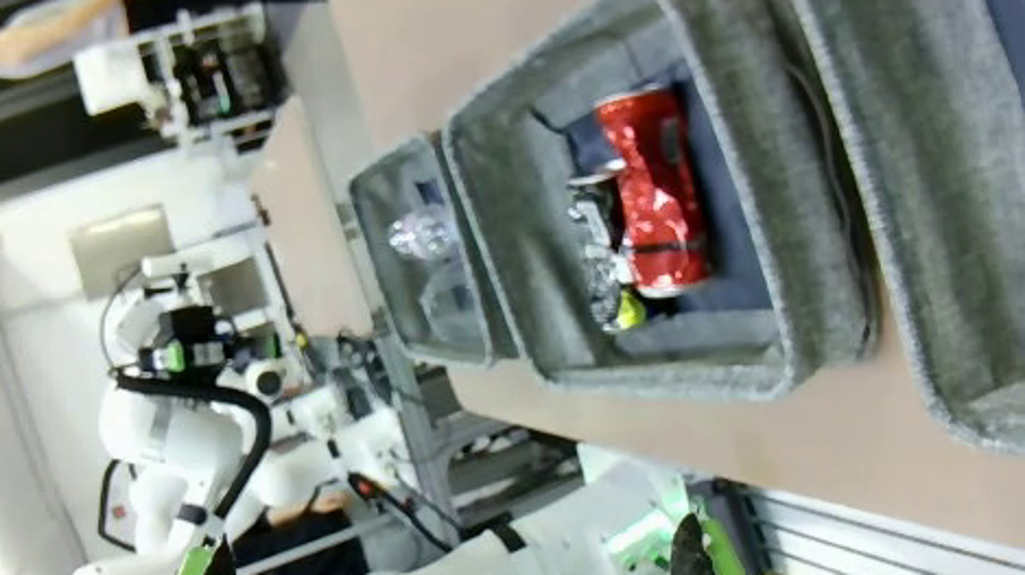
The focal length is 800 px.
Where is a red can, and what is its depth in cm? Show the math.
Location: (643, 121)
Edge pixels: (635, 93), (674, 295)
Span in pixels = sqrt((674 - 635)^2 + (295 - 93)^2) = 206 px
Physical span ≈ 12.5 cm
Distance from the camera = focal length * physical span / span in pixels = 800 * 12.5 / 206 = 48.5 cm
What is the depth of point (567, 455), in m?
2.33
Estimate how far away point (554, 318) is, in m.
0.61
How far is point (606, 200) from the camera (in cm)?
50.9
